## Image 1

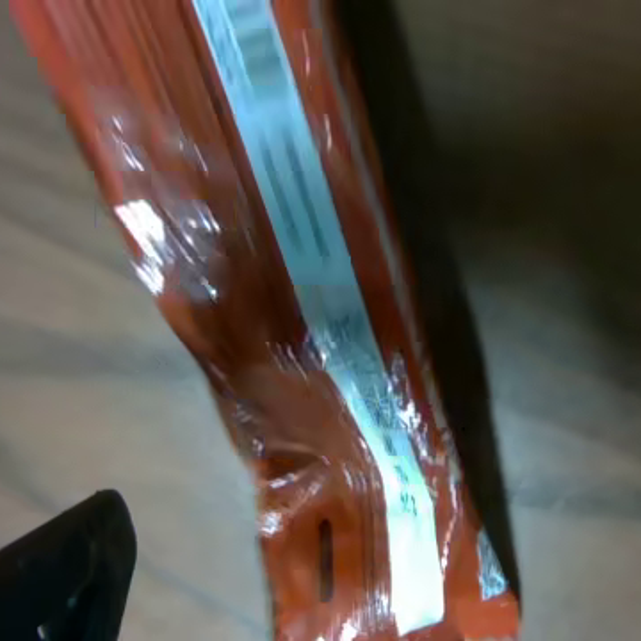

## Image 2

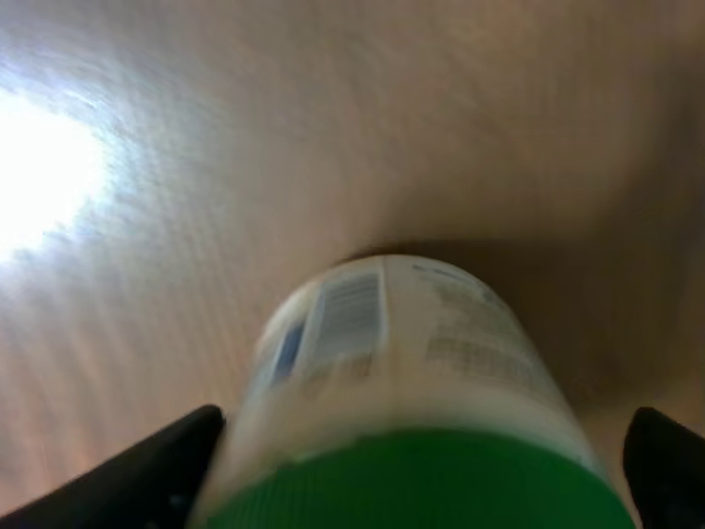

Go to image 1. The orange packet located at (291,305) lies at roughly 9.3 cm from the camera.
